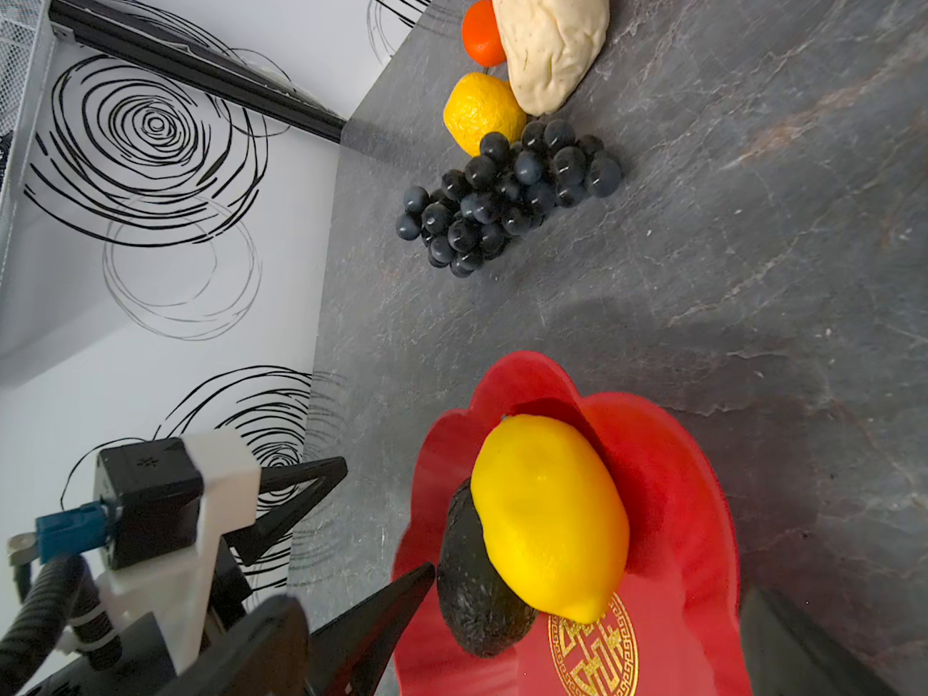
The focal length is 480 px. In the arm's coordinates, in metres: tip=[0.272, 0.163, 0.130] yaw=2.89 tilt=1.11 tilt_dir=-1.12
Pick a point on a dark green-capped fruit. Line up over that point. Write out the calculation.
Dark green-capped fruit: at (487, 617)
Going straight down, the gripper lands at: (729, 580)
Offset right in the picture ≈ -0.128 m
Offset up in the picture ≈ -0.032 m
Picture right, in the arm's axes = (cos(yaw), sin(yaw)) = (cos(2.89), sin(2.89)) = (-0.969, 0.249)
Picture up, in the arm's axes = (-sin(yaw), cos(yaw)) = (-0.249, -0.969)
Move = offset right * picture right + offset up * picture up = -0.128 * (-0.969, 0.249) + (-0.032) * (-0.249, -0.969) = (0.132, -0.001) m
Target = tip + move = (0.272, 0.163) + (0.132, -0.001) = (0.404, 0.162) m
Distance to move = sqrt(0.132^2 + (-0.001)^2) = 0.132 m
Lined up before the move (within 0.02 m)? 0.132 >= 0.02, so no
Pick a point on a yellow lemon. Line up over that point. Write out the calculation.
Yellow lemon: at (549, 507)
Going straight down, the gripper lands at: (729, 580)
Offset right in the picture ≈ -0.071 m
Offset up in the picture ≈ 0.017 m
Picture right, in the arm's axes = (cos(yaw), sin(yaw)) = (cos(2.89), sin(2.89)) = (-0.969, 0.249)
Picture up, in the arm's axes = (-sin(yaw), cos(yaw)) = (-0.249, -0.969)
Move = offset right * picture right + offset up * picture up = -0.071 * (-0.969, 0.249) + 0.017 * (-0.249, -0.969) = (0.065, -0.034) m
Target = tip + move = (0.272, 0.163) + (0.065, -0.034) = (0.337, 0.129) m
Distance to move = sqrt(0.065^2 + (-0.034)^2) = 0.073 m
Lined up before the move (within 0.02 m)? 0.073 >= 0.02, so no
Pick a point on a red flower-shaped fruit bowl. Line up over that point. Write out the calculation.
Red flower-shaped fruit bowl: at (630, 691)
Going straight down, the gripper lands at: (729, 580)
Offset right in the picture ≈ -0.081 m
Offset up in the picture ≈ -0.057 m
Picture right, in the arm's axes = (cos(yaw), sin(yaw)) = (cos(2.89), sin(2.89)) = (-0.969, 0.249)
Picture up, in the arm's axes = (-sin(yaw), cos(yaw)) = (-0.249, -0.969)
Move = offset right * picture right + offset up * picture up = -0.081 * (-0.969, 0.249) + (-0.057) * (-0.249, -0.969) = (0.093, 0.035) m
Target = tip + move = (0.272, 0.163) + (0.093, 0.035) = (0.365, 0.198) m
Distance to move = sqrt(0.093^2 + 0.035^2) = 0.099 m
Lined up before the move (within 0.02 m)? 0.099 >= 0.02, so no
